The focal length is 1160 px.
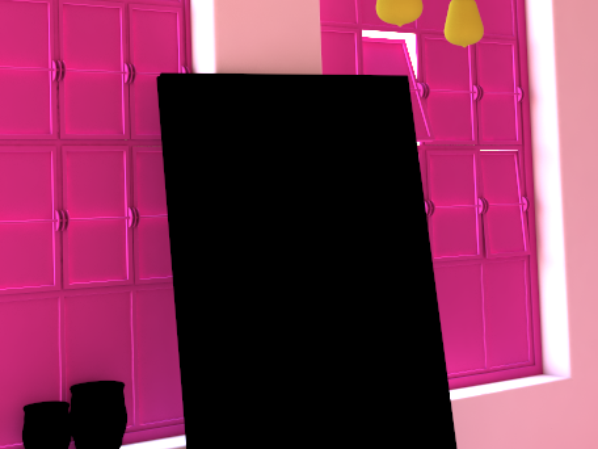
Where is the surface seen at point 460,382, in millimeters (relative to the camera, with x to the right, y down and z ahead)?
(809, 783, 5850)

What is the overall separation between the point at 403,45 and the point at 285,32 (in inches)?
37.8

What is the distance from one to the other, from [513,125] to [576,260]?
2.55 ft

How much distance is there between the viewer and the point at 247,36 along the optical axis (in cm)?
492

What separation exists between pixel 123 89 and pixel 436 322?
164 cm

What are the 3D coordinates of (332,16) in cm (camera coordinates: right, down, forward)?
(16, -98, 544)

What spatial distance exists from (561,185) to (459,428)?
1.38 m

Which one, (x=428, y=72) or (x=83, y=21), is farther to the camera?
(x=428, y=72)

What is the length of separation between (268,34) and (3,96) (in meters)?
1.15

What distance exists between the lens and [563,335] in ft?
19.8

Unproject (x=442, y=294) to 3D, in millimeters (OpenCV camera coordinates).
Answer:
(716, 347, 5813)

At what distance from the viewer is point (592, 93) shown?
6.14m

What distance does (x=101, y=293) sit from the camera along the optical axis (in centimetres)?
478

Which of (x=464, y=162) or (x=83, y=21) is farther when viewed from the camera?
(x=464, y=162)

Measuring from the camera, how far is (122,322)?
4.84 m

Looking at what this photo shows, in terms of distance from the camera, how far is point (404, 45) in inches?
228

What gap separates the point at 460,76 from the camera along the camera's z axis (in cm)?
590

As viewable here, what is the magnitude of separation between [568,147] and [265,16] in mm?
1947

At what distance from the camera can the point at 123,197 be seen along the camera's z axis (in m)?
4.83

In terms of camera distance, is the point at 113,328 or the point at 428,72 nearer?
the point at 113,328

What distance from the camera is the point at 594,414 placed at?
6.11m
